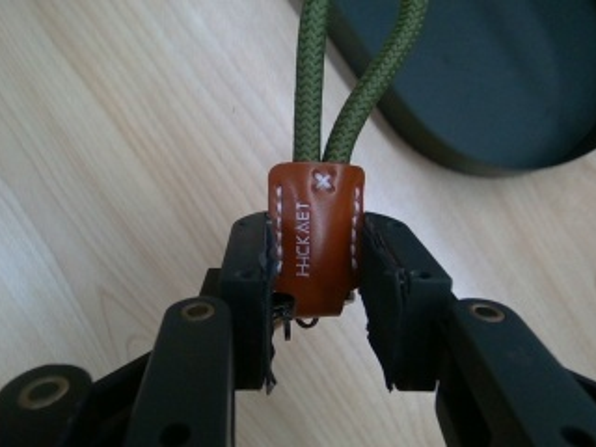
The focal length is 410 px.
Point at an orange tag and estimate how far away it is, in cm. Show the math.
Position in the image: (313, 189)
Edge pixels: (316, 162), (316, 315)
Span in pixels = 315 - 162 = 153 px
True span ~ 3.8 cm
Distance = focal length * true span / span in pixels = 410 * 3.8 / 153 = 10.2 cm
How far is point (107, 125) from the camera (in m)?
0.222
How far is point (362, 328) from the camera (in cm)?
22.3
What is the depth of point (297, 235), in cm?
9.9
